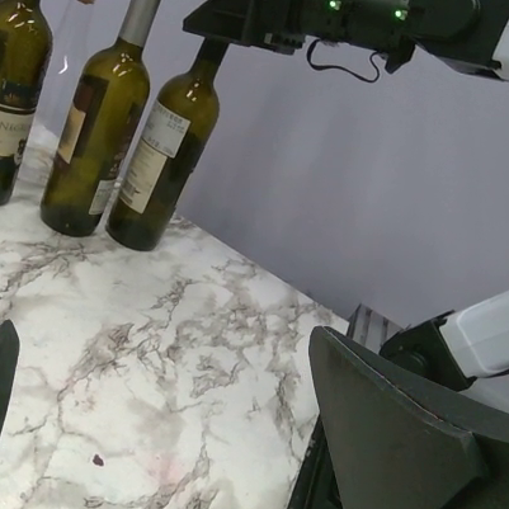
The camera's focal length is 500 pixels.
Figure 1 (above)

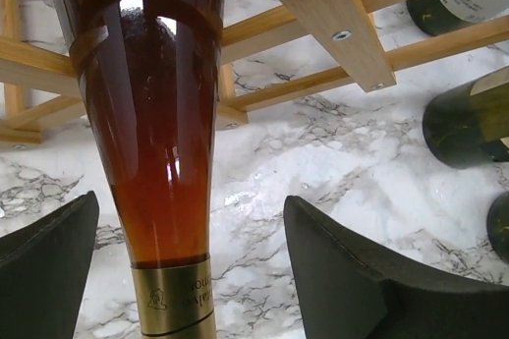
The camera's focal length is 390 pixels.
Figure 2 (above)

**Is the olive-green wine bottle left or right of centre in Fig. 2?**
right

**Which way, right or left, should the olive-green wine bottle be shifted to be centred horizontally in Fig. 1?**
right

